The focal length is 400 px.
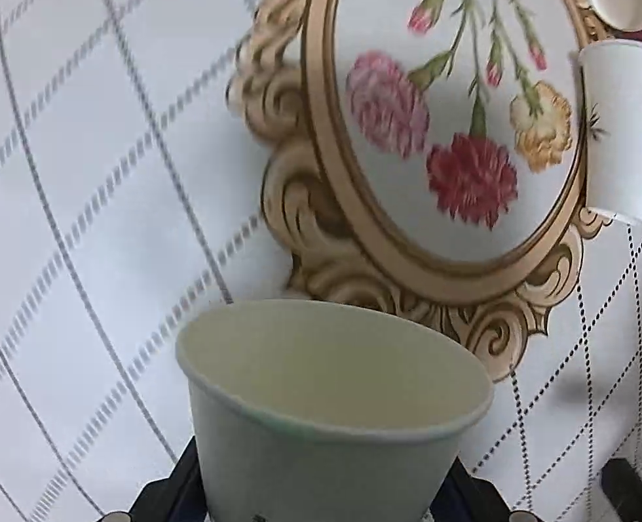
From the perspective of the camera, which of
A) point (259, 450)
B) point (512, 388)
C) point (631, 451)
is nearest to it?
point (259, 450)

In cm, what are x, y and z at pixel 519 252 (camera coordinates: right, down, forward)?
(9.6, -0.7, 17.9)

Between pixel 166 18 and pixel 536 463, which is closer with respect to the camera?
pixel 166 18

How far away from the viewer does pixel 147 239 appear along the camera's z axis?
150 mm

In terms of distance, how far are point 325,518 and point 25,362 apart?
15.7 cm

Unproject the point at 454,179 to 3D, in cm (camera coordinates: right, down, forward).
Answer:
(5.9, -3.8, 17.0)

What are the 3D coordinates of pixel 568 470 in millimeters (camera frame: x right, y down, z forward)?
(167, 130, 203)

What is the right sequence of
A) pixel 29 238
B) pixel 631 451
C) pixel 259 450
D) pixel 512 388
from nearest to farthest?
pixel 259 450 → pixel 29 238 → pixel 512 388 → pixel 631 451

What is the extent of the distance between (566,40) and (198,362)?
9.74 inches

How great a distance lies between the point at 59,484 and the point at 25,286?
10.1cm

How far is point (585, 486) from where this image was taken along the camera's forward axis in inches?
8.26

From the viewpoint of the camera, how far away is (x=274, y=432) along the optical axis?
2.38 inches

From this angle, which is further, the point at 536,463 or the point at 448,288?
the point at 536,463

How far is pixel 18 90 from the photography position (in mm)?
132

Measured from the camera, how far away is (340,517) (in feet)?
0.207

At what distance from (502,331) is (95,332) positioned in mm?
187

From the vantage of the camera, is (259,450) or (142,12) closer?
(259,450)

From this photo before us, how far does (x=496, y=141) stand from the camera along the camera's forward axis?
172 mm

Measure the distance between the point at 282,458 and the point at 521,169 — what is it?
0.569ft

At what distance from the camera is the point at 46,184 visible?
0.139m

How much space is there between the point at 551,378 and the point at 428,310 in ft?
0.303

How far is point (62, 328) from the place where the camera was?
0.475 ft

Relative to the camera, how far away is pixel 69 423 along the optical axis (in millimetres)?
147
